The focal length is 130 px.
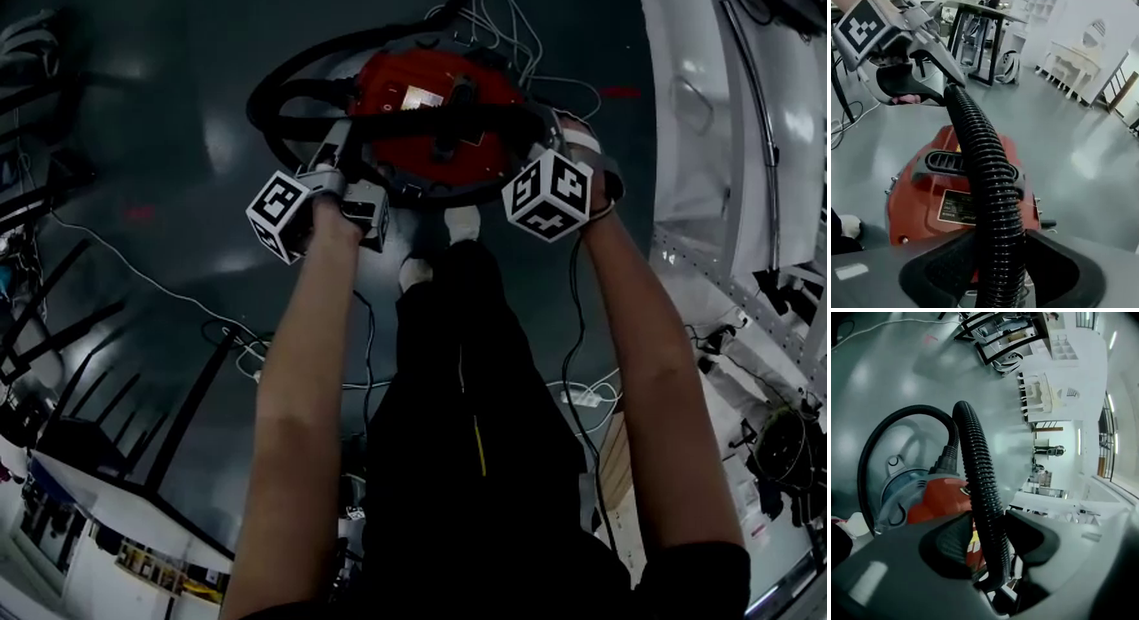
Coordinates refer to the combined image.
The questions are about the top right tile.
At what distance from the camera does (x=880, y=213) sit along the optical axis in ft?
1.54

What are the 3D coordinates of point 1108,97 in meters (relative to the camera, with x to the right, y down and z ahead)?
(3.325, -1.623, 2.677)

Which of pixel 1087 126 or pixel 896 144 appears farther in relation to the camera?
pixel 1087 126

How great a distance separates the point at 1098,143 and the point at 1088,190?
0.90 m

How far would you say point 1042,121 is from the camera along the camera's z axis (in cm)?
122.7

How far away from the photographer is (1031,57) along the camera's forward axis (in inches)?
107.27

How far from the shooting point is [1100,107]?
2.65m

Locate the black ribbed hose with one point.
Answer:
(985,163)

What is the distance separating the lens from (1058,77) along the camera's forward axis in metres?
2.31

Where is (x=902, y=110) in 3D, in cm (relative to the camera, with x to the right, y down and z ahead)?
(-60.6, -32.0, 90.4)

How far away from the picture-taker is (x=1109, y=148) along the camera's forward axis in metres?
1.29

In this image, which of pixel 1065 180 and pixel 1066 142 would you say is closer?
pixel 1065 180

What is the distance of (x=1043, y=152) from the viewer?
3.000ft

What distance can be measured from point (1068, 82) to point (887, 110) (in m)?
2.86

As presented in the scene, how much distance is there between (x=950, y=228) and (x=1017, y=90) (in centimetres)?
180.0

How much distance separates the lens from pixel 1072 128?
1312mm

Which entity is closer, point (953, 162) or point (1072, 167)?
point (953, 162)

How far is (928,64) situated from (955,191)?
204.8cm
